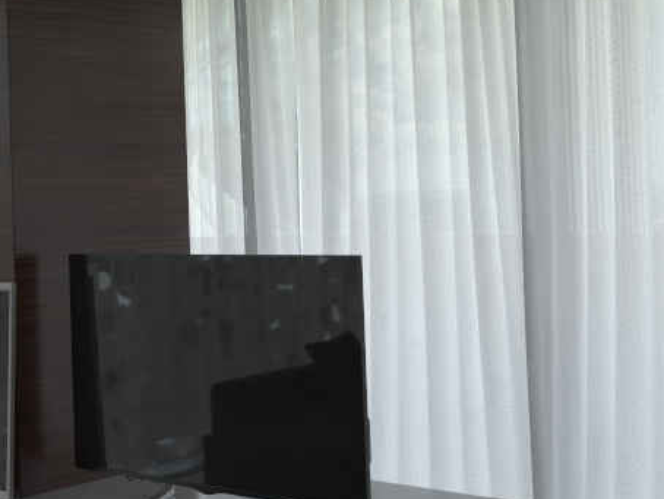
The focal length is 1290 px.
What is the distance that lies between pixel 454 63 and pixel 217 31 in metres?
1.25

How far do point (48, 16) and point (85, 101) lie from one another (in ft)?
1.05

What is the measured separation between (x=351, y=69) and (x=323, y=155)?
14.5 inches

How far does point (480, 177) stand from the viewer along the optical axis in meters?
4.81

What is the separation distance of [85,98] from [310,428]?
1.52 metres

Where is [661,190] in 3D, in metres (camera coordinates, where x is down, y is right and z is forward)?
(-0.20, 1.10, 4.34)

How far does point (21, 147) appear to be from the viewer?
424 centimetres

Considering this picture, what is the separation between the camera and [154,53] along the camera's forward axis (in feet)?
15.4

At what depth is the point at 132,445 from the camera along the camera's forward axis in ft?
13.5

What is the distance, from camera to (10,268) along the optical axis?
424 centimetres

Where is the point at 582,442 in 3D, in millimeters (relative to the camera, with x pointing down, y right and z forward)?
(676, 883, 4622)

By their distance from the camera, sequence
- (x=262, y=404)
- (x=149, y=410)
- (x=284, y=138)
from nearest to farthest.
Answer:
(x=262, y=404)
(x=149, y=410)
(x=284, y=138)

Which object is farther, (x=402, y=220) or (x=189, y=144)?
(x=189, y=144)

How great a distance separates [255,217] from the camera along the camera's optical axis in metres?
5.61

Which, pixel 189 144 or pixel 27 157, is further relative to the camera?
pixel 189 144

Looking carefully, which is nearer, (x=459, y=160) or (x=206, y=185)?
(x=459, y=160)

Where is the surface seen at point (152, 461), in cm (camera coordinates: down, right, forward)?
(66, -56, 406)

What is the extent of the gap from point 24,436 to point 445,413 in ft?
5.30

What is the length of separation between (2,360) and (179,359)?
0.69m

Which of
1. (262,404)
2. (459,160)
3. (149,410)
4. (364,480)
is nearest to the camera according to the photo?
(364,480)

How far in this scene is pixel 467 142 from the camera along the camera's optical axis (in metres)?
4.81

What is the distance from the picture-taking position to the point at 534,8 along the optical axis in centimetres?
460

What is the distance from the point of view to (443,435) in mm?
5003
